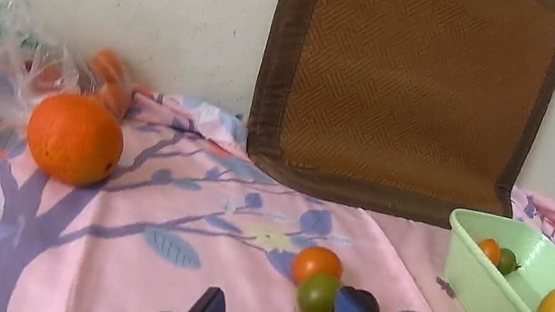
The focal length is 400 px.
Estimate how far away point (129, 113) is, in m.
0.391
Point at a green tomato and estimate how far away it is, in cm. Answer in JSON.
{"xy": [317, 293], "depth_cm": 23.0}
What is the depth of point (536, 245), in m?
0.387
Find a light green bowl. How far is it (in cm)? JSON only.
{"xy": [490, 295], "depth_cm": 27.5}
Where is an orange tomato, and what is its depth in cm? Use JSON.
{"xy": [313, 261], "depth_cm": 25.6}
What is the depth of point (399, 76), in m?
0.422
